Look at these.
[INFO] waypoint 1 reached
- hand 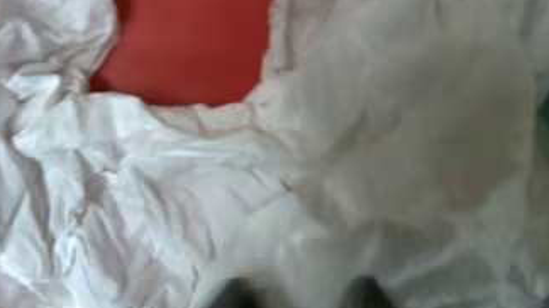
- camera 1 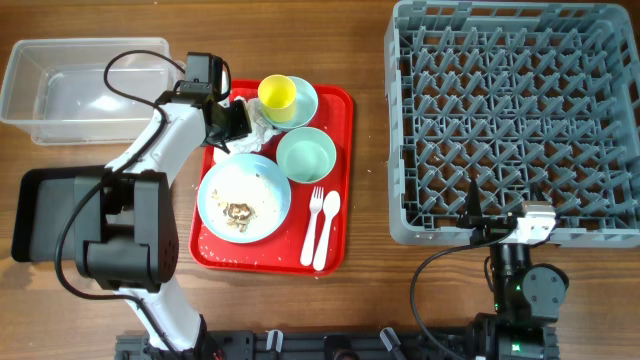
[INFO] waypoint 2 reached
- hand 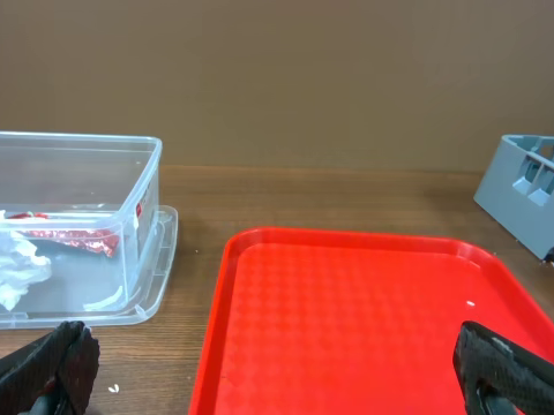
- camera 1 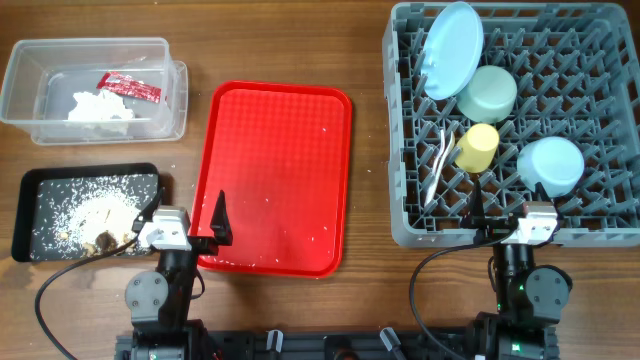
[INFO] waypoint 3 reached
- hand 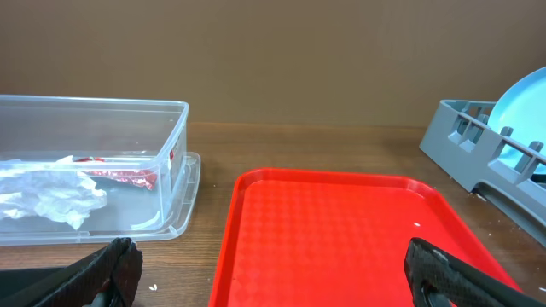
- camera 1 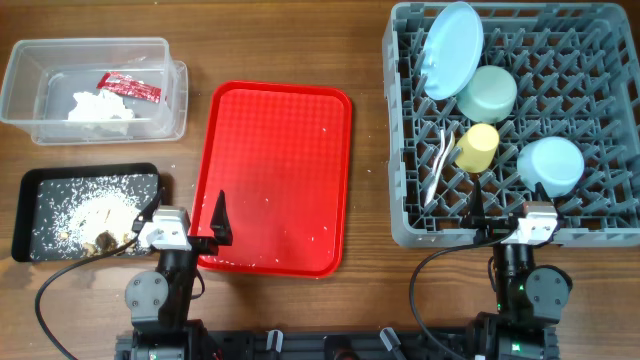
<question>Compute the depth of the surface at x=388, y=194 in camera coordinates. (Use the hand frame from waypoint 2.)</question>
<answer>Approx. 0.56 meters</answer>
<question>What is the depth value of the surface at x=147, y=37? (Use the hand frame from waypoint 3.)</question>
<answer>Approx. 0.51 meters</answer>
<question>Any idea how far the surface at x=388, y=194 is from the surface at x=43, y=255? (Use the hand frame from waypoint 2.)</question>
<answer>Approx. 0.45 meters</answer>
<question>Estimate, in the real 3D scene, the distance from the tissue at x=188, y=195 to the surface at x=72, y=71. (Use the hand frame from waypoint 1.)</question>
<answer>Approx. 0.03 meters</answer>
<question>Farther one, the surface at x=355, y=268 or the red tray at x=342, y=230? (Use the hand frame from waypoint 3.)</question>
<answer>The red tray at x=342, y=230</answer>
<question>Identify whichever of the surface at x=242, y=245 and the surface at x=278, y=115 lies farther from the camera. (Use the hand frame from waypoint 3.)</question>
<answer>The surface at x=278, y=115</answer>
